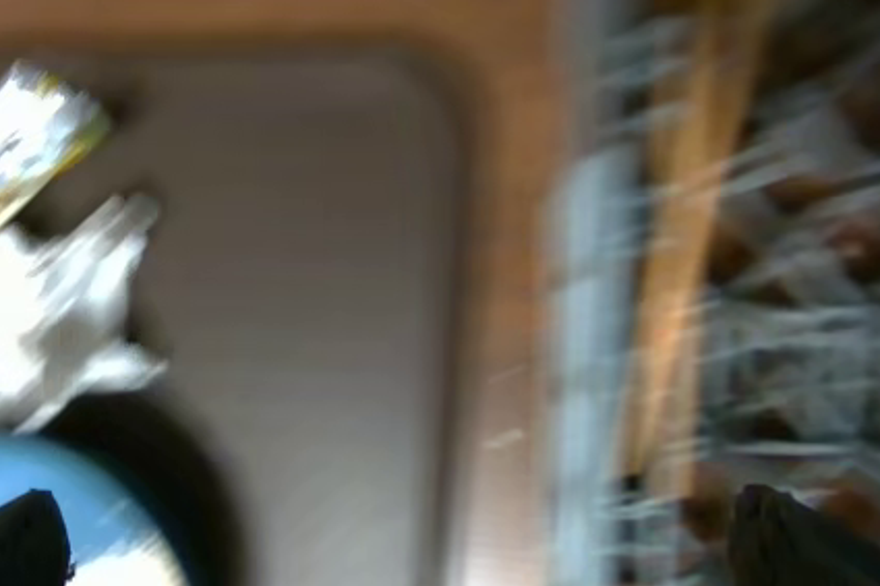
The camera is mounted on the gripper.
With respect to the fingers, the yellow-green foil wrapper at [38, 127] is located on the left.
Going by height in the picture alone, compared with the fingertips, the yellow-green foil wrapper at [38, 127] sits higher.
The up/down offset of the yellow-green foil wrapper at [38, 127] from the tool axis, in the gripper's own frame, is 1.2 cm up.
